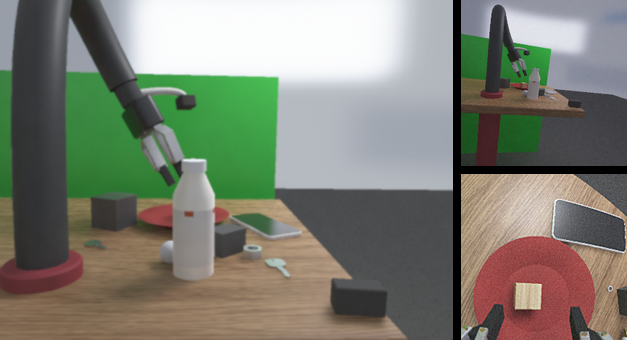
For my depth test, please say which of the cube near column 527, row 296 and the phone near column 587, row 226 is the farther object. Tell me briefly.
The farther one is the phone.
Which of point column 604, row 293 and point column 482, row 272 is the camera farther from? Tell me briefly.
I'd go with point column 604, row 293.
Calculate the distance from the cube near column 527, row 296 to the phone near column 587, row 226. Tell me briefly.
roughly 150 millimeters
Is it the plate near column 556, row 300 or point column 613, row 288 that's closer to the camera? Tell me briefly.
That's the plate near column 556, row 300.
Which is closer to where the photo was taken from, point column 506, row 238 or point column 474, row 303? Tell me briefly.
point column 474, row 303
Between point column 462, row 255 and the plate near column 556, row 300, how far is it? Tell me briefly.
approx 151 millimeters
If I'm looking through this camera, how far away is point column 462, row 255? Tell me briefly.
199 millimeters or so.
